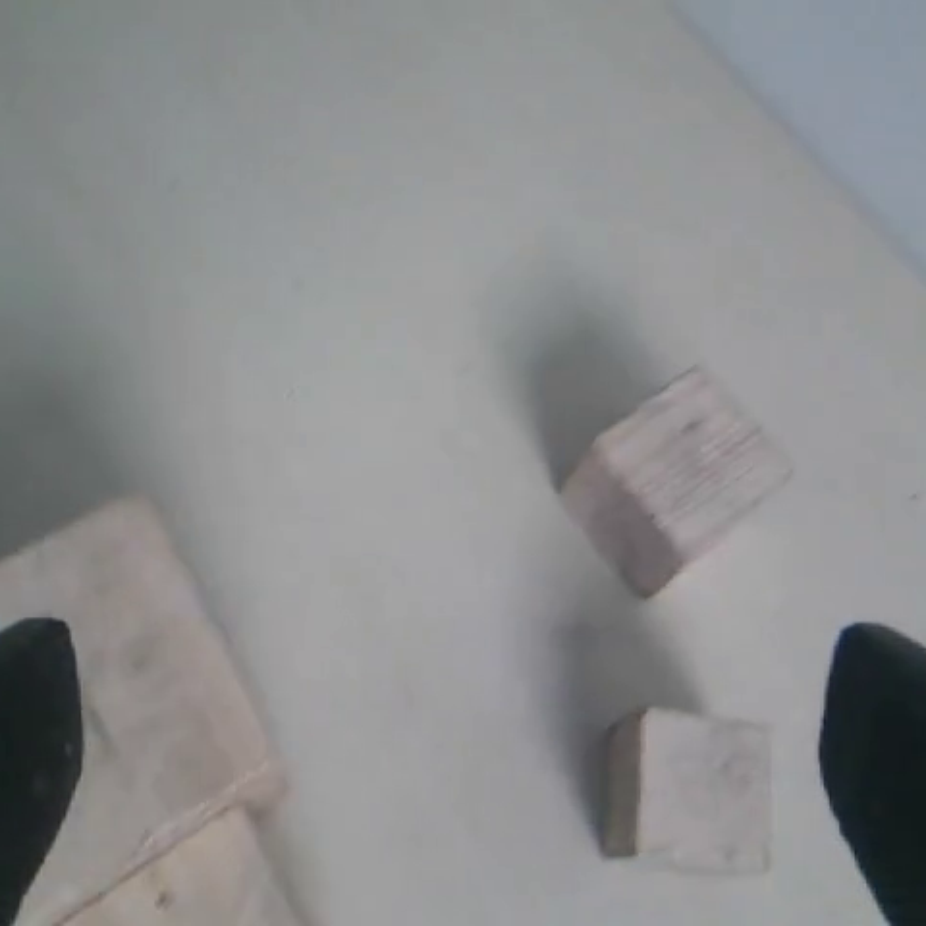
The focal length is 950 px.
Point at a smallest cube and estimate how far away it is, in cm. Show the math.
Location: (685, 782)
Opposite edges: (602, 782), (771, 800)
Apparent size = sqrt((771 - 602)^2 + (800 - 782)^2) = 170 px
True size: about 5.4 cm
Depth = focal length * true size / apparent size = 950 * 5.4 / 170 = 30.2 cm
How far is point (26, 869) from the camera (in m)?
0.107
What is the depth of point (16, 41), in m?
0.421
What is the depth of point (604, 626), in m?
0.336
